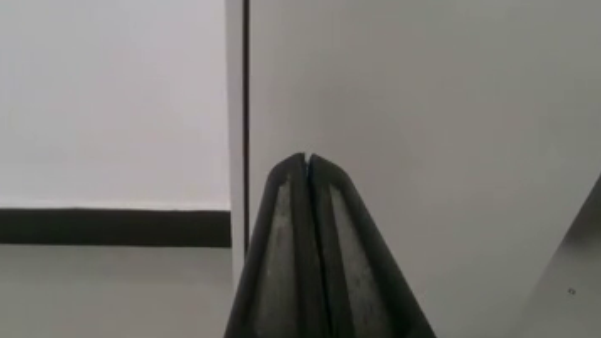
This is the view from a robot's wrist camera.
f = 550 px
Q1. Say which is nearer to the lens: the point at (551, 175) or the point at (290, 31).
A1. I'd say the point at (290, 31).

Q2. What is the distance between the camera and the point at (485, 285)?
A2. Maybe 41.8 centimeters.

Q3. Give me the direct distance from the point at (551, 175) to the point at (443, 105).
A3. It's about 9.6 centimeters.

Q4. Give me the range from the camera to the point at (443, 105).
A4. It's about 30.7 centimeters away.

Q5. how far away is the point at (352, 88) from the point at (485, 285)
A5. The distance is about 21.0 centimeters.

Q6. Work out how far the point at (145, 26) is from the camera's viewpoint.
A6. Estimated at 52.9 centimeters.

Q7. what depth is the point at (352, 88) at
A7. The camera is 29.4 centimeters from the point at (352, 88).

